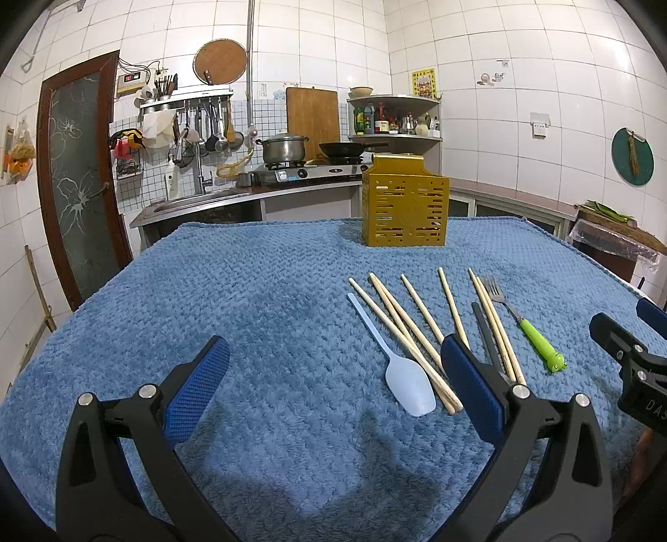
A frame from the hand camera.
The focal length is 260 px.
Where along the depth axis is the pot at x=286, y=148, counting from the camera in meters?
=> 1.279
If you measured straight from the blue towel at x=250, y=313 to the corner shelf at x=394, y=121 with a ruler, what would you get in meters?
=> 2.018
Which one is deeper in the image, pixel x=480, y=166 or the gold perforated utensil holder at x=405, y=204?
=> pixel x=480, y=166
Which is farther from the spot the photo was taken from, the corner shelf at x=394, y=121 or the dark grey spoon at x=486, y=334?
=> corner shelf
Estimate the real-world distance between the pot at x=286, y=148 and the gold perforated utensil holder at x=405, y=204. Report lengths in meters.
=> 1.077
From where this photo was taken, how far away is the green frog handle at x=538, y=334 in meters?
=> 0.199
